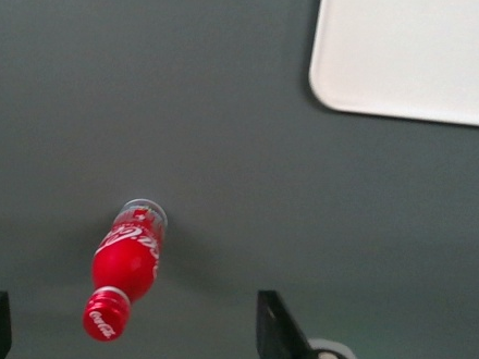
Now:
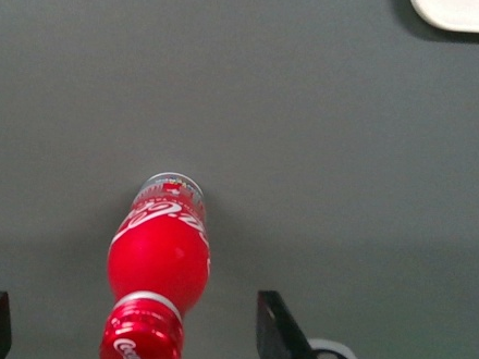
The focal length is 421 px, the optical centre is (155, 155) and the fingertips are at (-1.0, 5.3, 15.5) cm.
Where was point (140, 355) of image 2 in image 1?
[104, 320]
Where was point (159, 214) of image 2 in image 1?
[125, 237]
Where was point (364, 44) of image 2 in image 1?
[280, 114]
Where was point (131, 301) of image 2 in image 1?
[102, 291]
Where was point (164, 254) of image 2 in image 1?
[125, 264]
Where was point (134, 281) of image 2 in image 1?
[105, 279]
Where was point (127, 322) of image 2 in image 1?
[98, 302]
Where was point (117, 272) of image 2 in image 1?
[93, 273]
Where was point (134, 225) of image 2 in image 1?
[109, 244]
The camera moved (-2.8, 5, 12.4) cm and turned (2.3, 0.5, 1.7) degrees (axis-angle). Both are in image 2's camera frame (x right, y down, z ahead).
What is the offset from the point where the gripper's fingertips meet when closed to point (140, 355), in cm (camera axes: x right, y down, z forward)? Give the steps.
In image 1: (104, 320)
Lens distortion: small
Corrected for the turn = (104, 320) rotated by (-2.3, -0.5, -1.7) degrees = (105, 342)
Parallax in x = 105 - 140 = -35 px
Pixels from centre = 105 - 155 = -50 px
Depth = (focal length * move right - pixels from centre * move ahead) / parallax = (421 * (-2.8) - (-50) * 12.4) / (-35) = (-1178.8 - (-620)) / (-35) = -558.8 / (-35) = 16.0 cm
Right of the camera = (x - centre x) * depth / focal length = (140 - 155) * 16.0 / 421 = -0.6 cm
Down from the camera = (y - centre y) * depth / focal length = (355 - 155) * 16.0 / 421 = 7.6 cm
From the fingertips = (right, down, depth) - fingertips = (-0.6, 7.6, 16.0) - (-1.0, 5.3, 15.5) = (0.4, 2.3, 0.5) cm
Between the fingers? no
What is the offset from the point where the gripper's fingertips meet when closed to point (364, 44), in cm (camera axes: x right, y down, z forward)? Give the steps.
In image 1: (280, 114)
Lens distortion: small
Corrected for the turn = (280, 114) rotated by (-2.3, -0.5, -1.7) degrees = (275, 127)
Parallax in x = 275 - 364 = -89 px
Pixels from centre = 275 - 155 = 120 px
Depth = (focal length * move right - pixels from centre * move ahead) / parallax = (421 * (-2.8) - 120 * 12.4) / (-89) = (-1178.8 - 1488) / (-89) = -2666.8 / (-89) = 30.0 cm
Right of the camera = (x - centre x) * depth / focal length = (364 - 155) * 30.0 / 421 = 14.9 cm
Down from the camera = (y - centre y) * depth / focal length = (44 - 155) * 30.0 / 421 = -7.9 cm
From the fingertips = (right, down, depth) - fingertips = (14.9, -7.9, 30.0) - (-1.0, 5.3, 15.5) = (15.9, -13.2, 14.5) cm
Between the fingers? no
